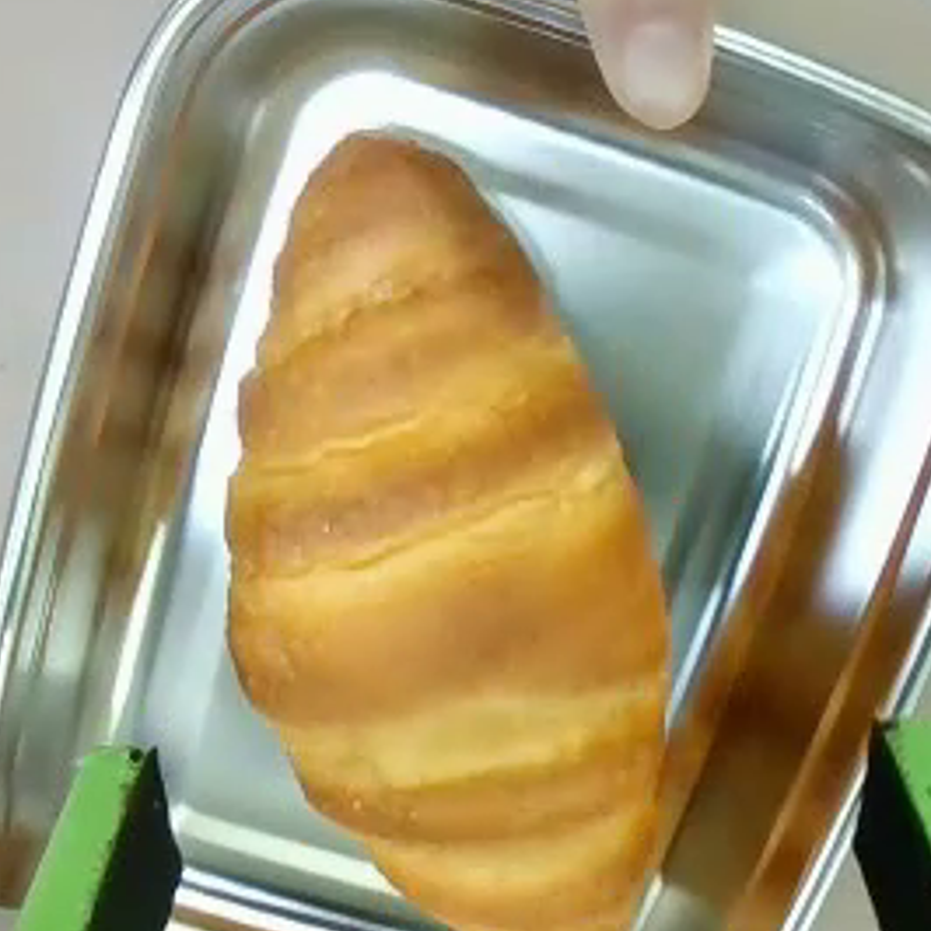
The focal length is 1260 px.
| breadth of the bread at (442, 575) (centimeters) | 6 |
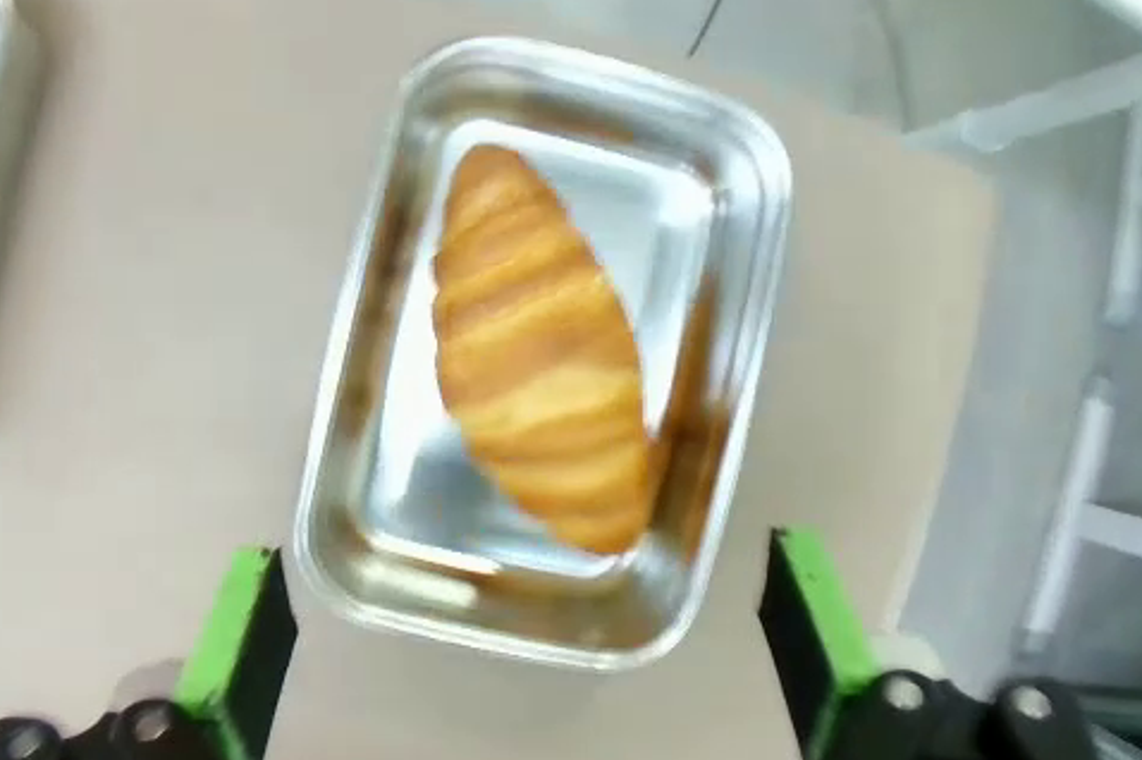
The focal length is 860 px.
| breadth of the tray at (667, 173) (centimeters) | 13 |
